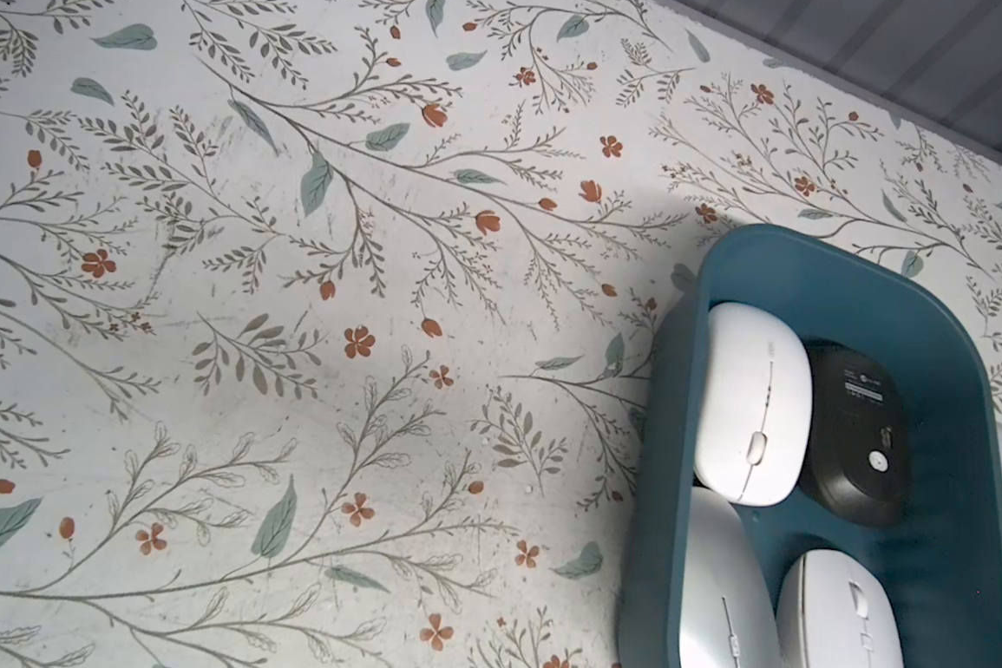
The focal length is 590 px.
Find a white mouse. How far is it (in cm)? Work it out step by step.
Pixel: (760, 402)
Opposite edges: (745, 504), (765, 312)
Span in pixels = √((765 − 745)² + (504 − 312)²) = 193 px
Physical span ≈ 10.0 cm
Distance from the camera = focal length × physical span / span in pixels = 590 × 10.0 / 193 = 30.6 cm
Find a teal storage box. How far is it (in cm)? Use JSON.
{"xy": [939, 561], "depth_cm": 28.8}
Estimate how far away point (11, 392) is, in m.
0.253
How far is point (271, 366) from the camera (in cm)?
28.2
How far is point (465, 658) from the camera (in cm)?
26.0
